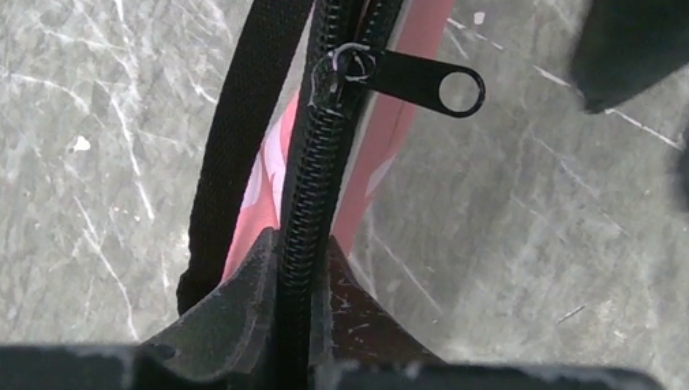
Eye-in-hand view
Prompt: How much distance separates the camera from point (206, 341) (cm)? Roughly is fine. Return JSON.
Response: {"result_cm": 8}

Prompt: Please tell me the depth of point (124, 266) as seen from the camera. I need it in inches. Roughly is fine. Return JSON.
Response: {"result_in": 15}

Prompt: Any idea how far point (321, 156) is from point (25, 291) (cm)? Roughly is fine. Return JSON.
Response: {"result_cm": 36}

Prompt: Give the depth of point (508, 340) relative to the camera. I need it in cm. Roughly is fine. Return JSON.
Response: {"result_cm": 33}

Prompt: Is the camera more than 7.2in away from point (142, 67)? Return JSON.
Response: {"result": true}

